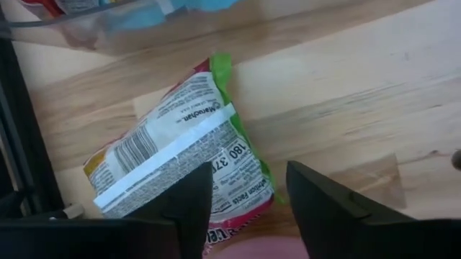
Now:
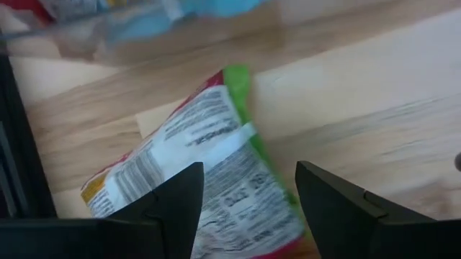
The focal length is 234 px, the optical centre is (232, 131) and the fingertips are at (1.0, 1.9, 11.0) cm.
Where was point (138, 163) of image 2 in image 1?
[134, 138]
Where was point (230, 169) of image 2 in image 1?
[212, 141]
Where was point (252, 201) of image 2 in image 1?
[231, 168]
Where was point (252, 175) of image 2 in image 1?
[231, 147]
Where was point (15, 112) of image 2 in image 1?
[20, 97]
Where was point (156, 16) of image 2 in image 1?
[151, 10]
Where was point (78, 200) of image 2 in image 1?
[81, 176]
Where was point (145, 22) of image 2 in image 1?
[140, 15]
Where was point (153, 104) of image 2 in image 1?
[147, 89]
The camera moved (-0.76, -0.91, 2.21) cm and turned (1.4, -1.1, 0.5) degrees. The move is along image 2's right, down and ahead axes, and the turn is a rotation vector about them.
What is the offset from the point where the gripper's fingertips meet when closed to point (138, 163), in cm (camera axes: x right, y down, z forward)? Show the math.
Match in image 1: (134, 138)
Lens distortion: small
Corrected for the turn = (134, 138) rotated by (-1.4, 1.1, -0.5) degrees = (139, 144)
Disparity in y = 144 − 163 = -19 px
Pixels from centre = 144 − 131 = 13 px
Depth = (focal length × move down − pixels from centre × move ahead) ÷ disparity = (234 × (-0.91) − 13 × 2.21) ÷ (-19) = (-212.94 − 28.73) ÷ (-19) = -241.67 ÷ (-19) = 12.7 cm
Right of the camera = (x − centre x) × depth ÷ focal length = (138 − 232) × 12.7 ÷ 234 = -5.1 cm
Down from the camera = (y − centre y) × depth ÷ focal length = (163 − 131) × 12.7 ÷ 234 = 1.7 cm
From the fingertips = (right, down, depth) − fingertips = (-5.1, 1.7, 12.7) − (1.0, 1.9, 11.0) = (-6.1, -0.2, 1.7) cm
Would closing now pinch that exact spot? no
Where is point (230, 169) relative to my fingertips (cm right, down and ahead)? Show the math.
Match in image 1: (212, 141)
Lens distortion: small
Corrected for the turn = (212, 141) rotated by (-1.4, 1.1, -0.5) degrees = (217, 147)
Disparity in y = 147 − 169 = -22 px
Pixels from centre = 147 − 131 = 16 px
Depth = (focal length × move down − pixels from centre × move ahead) ÷ disparity = (234 × (-0.91) − 16 × 2.21) ÷ (-22) = (-212.94 − 35.36) ÷ (-22) = -248.3 ÷ (-22) = 11.3 cm
Right of the camera = (x − centre x) × depth ÷ focal length = (230 − 232) × 11.3 ÷ 234 = -0.1 cm
Down from the camera = (y − centre y) × depth ÷ focal length = (169 − 131) × 11.3 ÷ 234 = 1.8 cm
From the fingertips = (right, down, depth) − fingertips = (-0.1, 1.8, 11.3) − (1.0, 1.9, 11.0) = (-1.1, -0.1, 0.3) cm
Would closing now pinch that exact spot? yes
